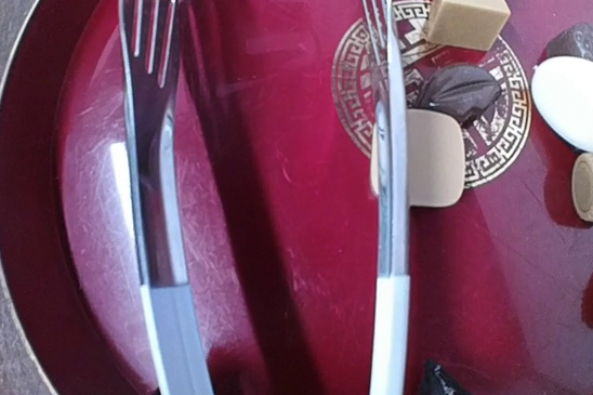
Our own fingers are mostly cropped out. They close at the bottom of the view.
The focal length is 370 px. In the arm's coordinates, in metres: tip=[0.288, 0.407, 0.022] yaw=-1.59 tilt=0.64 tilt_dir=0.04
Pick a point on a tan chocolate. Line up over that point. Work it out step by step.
Tan chocolate: pixel (469, 13)
Spot straight below the gripper: (309, 380)
Error right in the picture ≈ 0.053 m
Error up in the picture ≈ 0.108 m
Picture right, in the arm's axes = (cos(yaw), sin(yaw)) = (cos(-1.59), sin(-1.59)) = (-0.019, -1.000)
Picture up, in the arm's axes = (-sin(yaw), cos(yaw)) = (1.000, -0.019)
Move = error right × picture right + error up × picture up = 0.053 × (-0.019, -1.000) + 0.108 × (1.000, -0.019) = (0.107, -0.055) m
Goal = tip + move = (0.288, 0.407) + (0.107, -0.055) = (0.395, 0.352) m
Distance to move = √(0.107² + (-0.055)²) = 0.120 m
Lined up before moving (within 0.02 m)? 0.120 ≥ 0.02, so no
